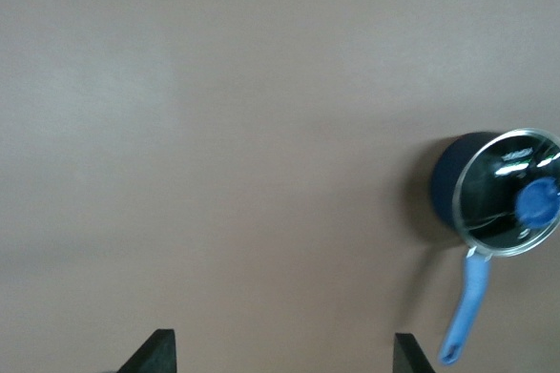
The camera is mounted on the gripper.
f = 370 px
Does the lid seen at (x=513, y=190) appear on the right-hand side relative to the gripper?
Yes
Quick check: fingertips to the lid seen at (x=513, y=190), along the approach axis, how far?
Approximately 13.1 in
